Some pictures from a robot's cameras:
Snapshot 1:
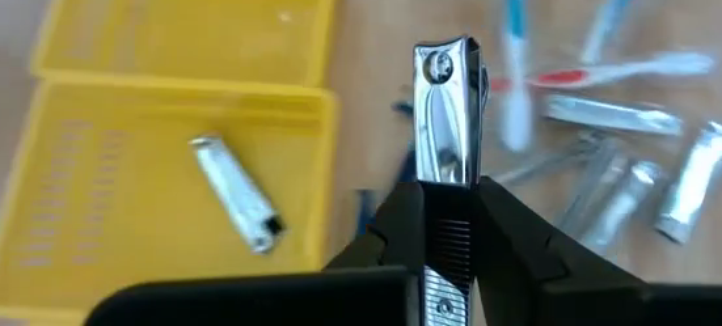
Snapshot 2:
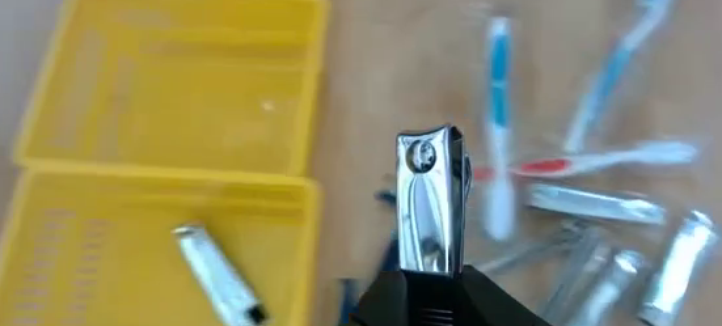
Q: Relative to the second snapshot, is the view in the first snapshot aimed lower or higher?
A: lower
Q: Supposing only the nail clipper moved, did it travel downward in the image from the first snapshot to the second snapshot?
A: yes
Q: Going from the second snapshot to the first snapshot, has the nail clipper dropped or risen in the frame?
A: risen
